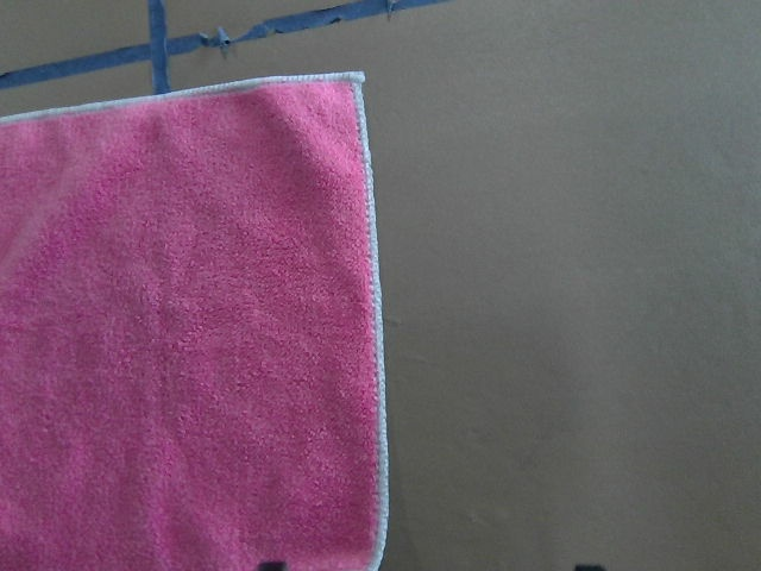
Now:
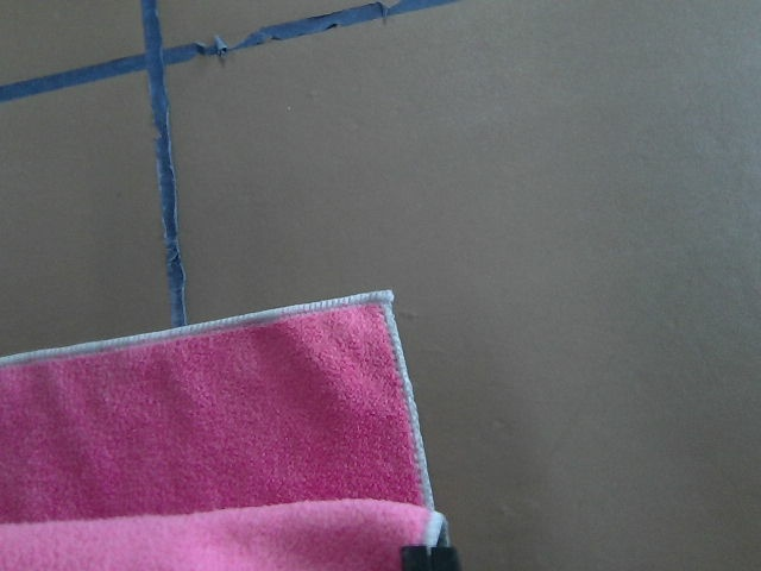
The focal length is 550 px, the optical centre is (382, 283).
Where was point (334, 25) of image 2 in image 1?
[338, 19]
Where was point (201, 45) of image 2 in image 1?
[204, 37]
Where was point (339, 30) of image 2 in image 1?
[342, 25]
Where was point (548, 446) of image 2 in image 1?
[520, 459]
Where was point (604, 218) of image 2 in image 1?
[597, 234]
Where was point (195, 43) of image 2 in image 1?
[199, 34]
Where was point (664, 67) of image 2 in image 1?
[675, 76]
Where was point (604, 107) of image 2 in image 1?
[608, 117]
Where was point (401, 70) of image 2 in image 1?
[402, 70]
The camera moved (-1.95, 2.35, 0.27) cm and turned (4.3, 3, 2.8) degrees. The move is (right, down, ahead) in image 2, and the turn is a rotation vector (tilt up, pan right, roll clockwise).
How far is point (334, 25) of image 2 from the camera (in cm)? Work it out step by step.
In image 1: (338, 19)
Lens distortion: small
With the camera's turn undone = (338, 19) rotated by (-4.3, -3, -2.8) degrees = (299, 70)
Disparity in y = 70 - 25 = 45 px
Pixels from centre = 70 - 283 = -213 px
Depth = (focal length * move down - pixels from centre * move ahead) / disparity = (550 * 2.35 - (-213) * 0.27) / 45 = (1292.5 - (-57.51)) / 45 = 1350.01 / 45 = 30.0 cm
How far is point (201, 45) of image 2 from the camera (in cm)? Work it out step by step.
In image 1: (204, 37)
Lens distortion: small
With the camera's turn undone = (204, 37) rotated by (-4.3, -3, -2.8) degrees = (167, 90)
Disparity in y = 90 - 45 = 45 px
Pixels from centre = 90 - 283 = -193 px
Depth = (focal length * move down - pixels from centre * move ahead) / disparity = (550 * 2.35 - (-193) * 0.27) / 45 = (1292.5 - (-52.11)) / 45 = 1344.61 / 45 = 29.9 cm
